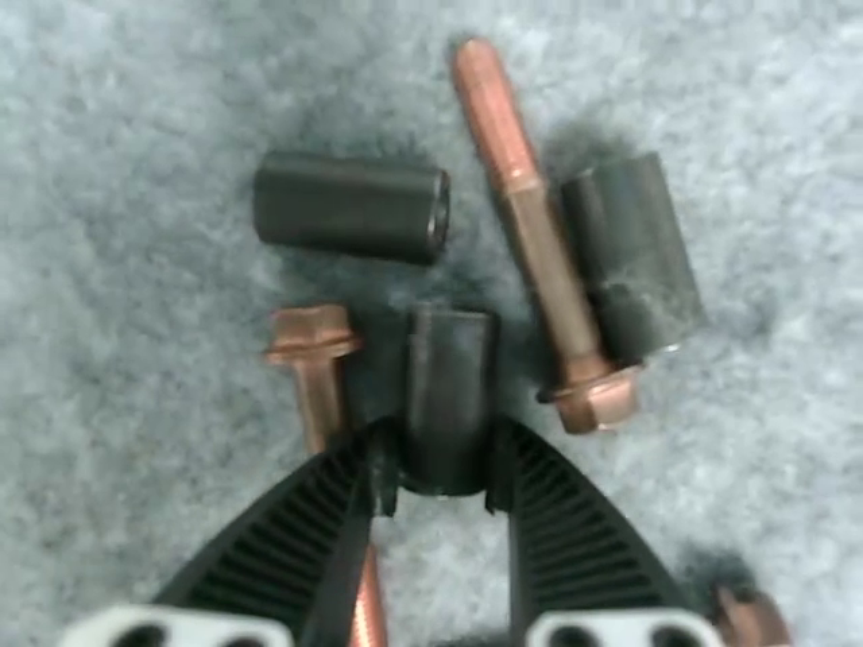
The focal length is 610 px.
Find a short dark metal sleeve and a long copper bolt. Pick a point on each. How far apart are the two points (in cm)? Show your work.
Short dark metal sleeve: pixel (364, 208), depth ≈ 10.6 cm
Long copper bolt: pixel (595, 398), depth ≈ 10.4 cm
Offset in the image plane ≈ 5.1 cm
Depth offset = 10.6 - 10.4 = 0.2 cm
Straight-line distance = sqrt(offset in the image plane^2 + depth offset^2) = sqrt(5.1^2 + 0.2^2) = 5.1 cm
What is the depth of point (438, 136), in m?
0.118
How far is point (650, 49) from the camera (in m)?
0.113
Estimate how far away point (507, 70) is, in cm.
11.6
